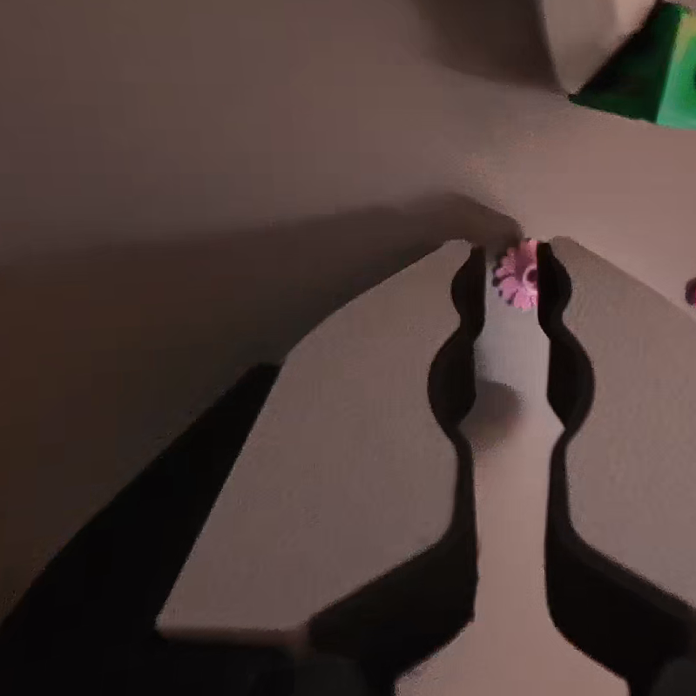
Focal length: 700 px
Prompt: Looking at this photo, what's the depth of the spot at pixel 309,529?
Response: 7.7 centimeters

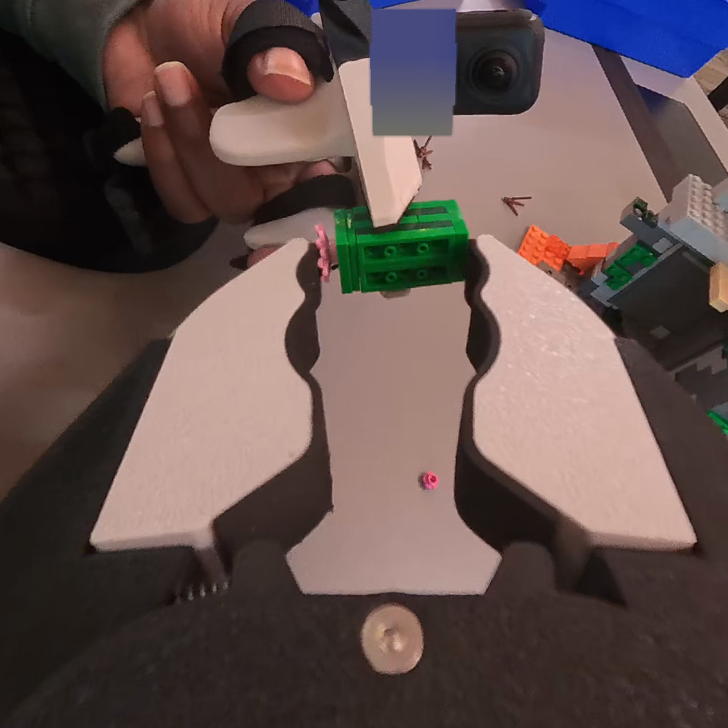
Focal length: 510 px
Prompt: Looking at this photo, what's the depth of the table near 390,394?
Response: 26.1 centimeters

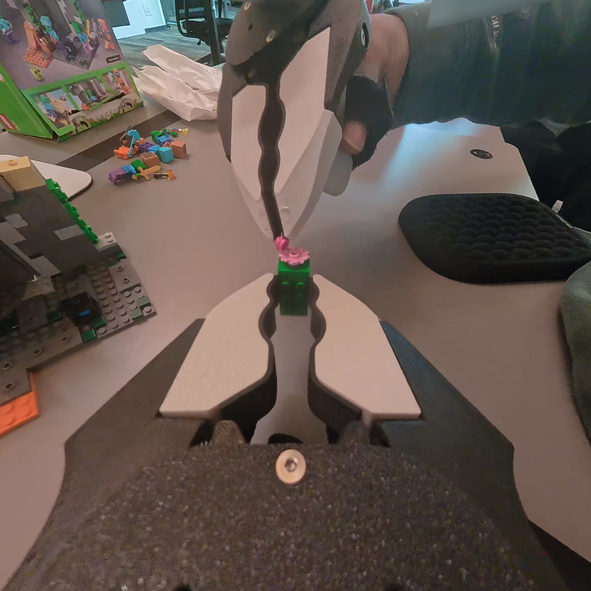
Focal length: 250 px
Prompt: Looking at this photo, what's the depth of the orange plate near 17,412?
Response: 14.8 centimeters

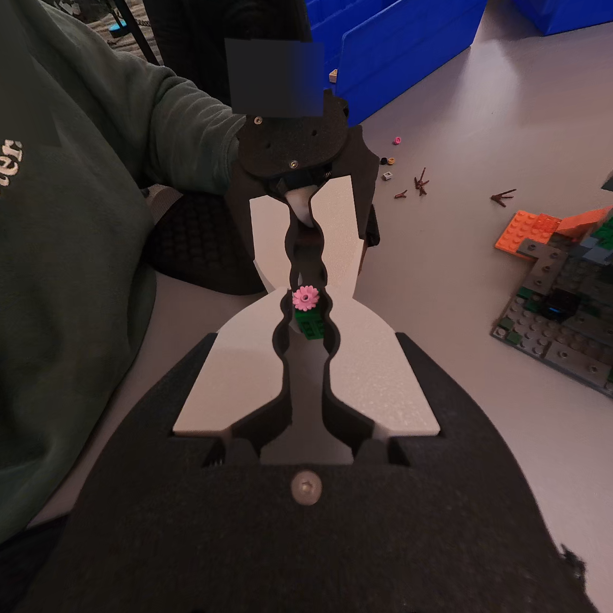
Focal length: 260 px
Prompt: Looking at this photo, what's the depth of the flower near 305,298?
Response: 14.2 centimeters

